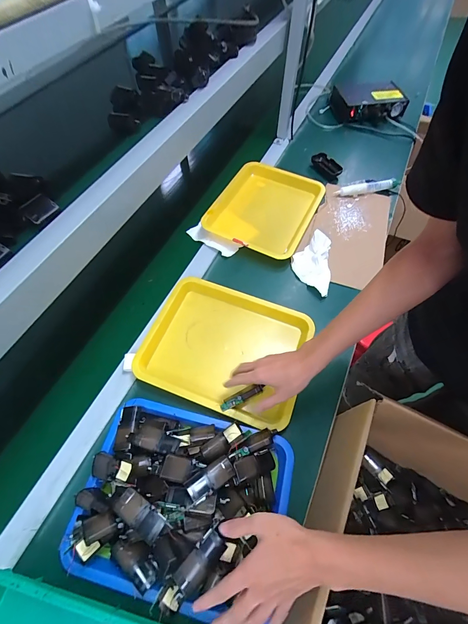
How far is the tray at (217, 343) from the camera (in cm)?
61.4
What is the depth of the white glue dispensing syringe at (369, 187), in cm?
85.9
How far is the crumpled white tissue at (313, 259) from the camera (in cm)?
71.8
